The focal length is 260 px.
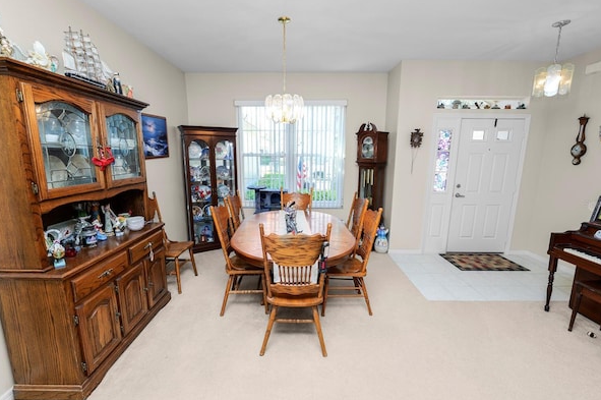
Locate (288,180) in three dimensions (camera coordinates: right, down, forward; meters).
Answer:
(-0.22, -0.34, 4.61)

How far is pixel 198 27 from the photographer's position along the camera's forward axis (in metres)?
2.66

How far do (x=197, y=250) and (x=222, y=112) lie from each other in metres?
2.31

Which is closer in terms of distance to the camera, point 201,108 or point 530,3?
point 530,3

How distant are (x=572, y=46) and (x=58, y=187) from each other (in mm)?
5195

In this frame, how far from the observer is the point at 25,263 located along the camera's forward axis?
1.47 meters

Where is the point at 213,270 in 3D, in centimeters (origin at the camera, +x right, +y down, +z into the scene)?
(-117, 94, 346)

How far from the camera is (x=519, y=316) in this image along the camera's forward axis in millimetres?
2570

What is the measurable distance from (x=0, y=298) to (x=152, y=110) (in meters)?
2.45

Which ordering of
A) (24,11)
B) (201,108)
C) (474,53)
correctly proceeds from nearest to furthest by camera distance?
1. (24,11)
2. (474,53)
3. (201,108)

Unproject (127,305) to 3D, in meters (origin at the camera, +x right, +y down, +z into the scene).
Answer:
(-1.38, 0.84, 2.05)

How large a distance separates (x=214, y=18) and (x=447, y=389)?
3.54 metres

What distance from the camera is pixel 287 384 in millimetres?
1762

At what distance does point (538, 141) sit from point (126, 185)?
5291 millimetres

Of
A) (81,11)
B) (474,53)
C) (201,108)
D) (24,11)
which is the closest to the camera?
(24,11)

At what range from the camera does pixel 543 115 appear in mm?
3866

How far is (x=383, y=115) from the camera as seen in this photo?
14.6 feet

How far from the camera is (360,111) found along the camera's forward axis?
442cm

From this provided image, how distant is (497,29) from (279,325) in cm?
362

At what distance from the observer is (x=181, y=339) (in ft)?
7.09

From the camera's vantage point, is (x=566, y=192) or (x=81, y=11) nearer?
(x=81, y=11)

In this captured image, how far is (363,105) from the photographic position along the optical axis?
174 inches

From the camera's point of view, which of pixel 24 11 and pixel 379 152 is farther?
pixel 379 152
